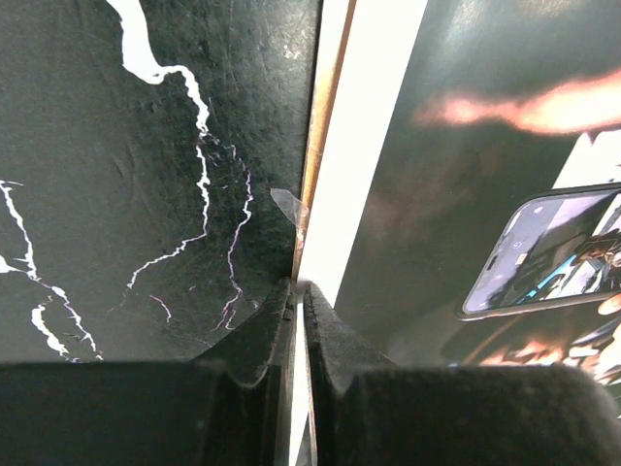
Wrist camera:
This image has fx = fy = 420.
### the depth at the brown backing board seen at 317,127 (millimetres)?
108

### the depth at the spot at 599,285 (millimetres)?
189

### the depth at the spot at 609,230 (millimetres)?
164

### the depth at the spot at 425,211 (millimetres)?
135

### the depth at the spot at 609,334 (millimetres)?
225

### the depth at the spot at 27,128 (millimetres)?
93

